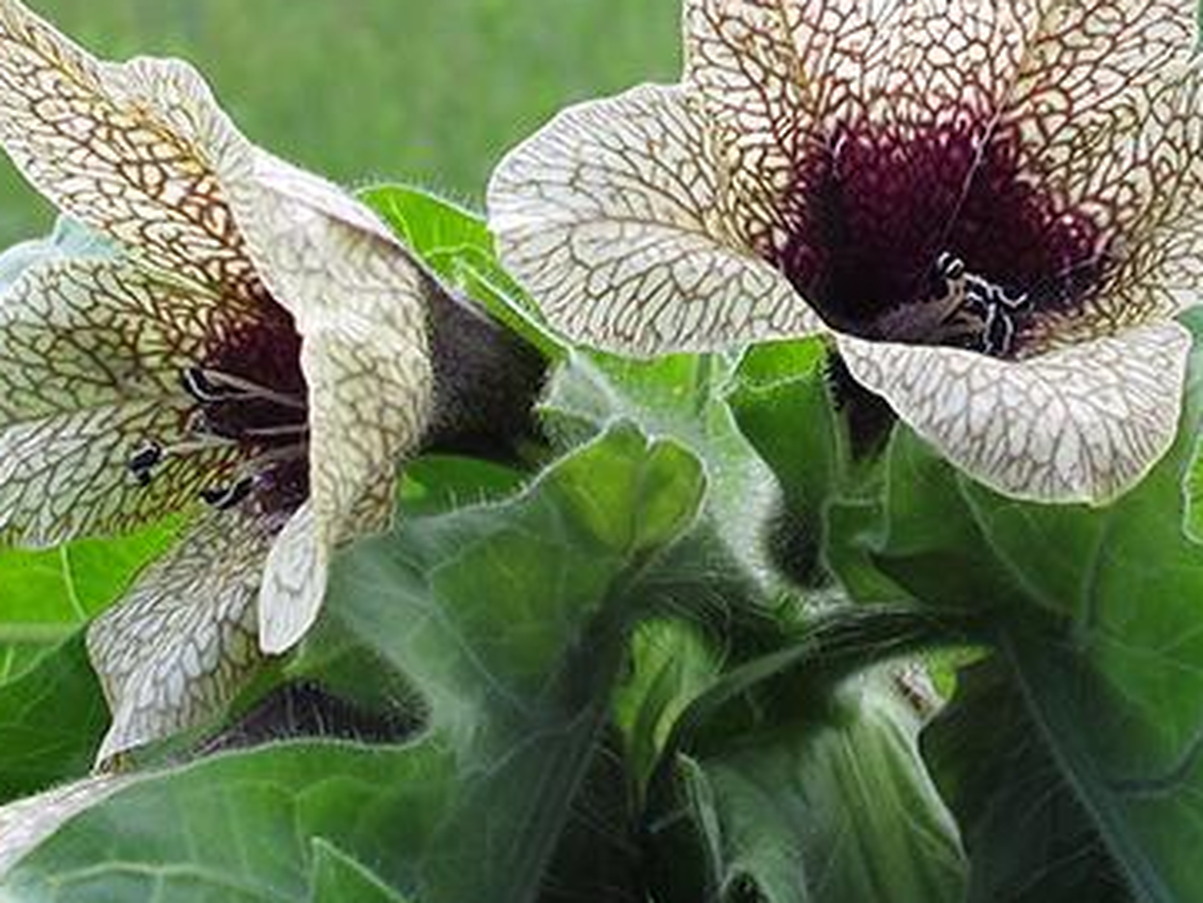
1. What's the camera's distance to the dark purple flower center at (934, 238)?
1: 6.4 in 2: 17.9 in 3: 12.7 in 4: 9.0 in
1
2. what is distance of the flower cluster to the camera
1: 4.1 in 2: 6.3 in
2
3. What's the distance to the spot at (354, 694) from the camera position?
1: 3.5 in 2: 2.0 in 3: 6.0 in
3
